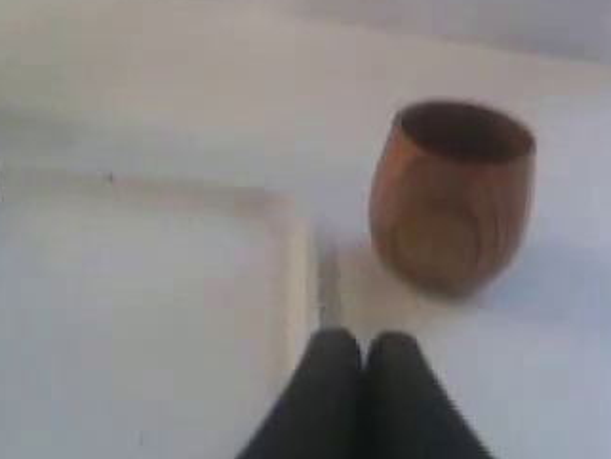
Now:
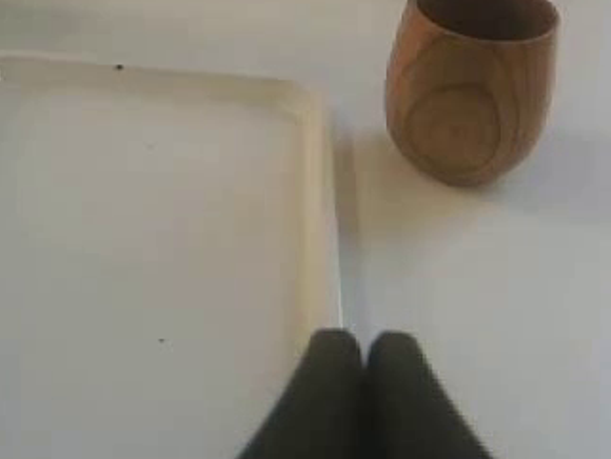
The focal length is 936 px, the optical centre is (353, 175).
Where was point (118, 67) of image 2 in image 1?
[109, 178]
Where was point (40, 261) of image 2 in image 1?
[26, 372]
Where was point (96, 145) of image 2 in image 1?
[85, 254]
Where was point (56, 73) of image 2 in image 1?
[49, 182]
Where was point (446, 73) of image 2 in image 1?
[428, 189]
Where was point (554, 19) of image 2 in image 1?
[531, 144]
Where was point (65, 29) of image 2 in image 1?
[60, 139]
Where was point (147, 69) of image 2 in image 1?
[138, 180]
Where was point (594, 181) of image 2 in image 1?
[573, 295]
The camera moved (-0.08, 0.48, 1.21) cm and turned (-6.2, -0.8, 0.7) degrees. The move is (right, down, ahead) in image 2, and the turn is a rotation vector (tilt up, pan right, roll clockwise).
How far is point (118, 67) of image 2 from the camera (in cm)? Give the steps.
Same point in image 1: (109, 178)
Lens distortion: small
With the camera's turn undone = (109, 178) rotated by (6.2, 0.8, -0.7) degrees = (121, 79)
Parallax in y = 79 - 67 = 12 px
Pixels from centre = 79 - 175 = -96 px
Depth = (focal length × move down - pixels from centre × move ahead) / parallax = (936 × 0.48 - (-96) × 1.21) / 12 = (449.28 - (-116.16)) / 12 = 565.44 / 12 = 47.1 cm
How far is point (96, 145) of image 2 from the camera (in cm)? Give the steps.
Same point in image 1: (85, 254)
Lens distortion: small
With the camera's turn undone = (85, 254) rotated by (6.2, 0.8, -0.7) degrees = (100, 156)
Parallax in y = 156 - 145 = 11 px
Pixels from centre = 156 - 175 = -19 px
Depth = (focal length × move down - pixels from centre × move ahead) / parallax = (936 × 0.48 - (-19) × 1.21) / 11 = (449.28 - (-22.99)) / 11 = 472.27 / 11 = 42.9 cm
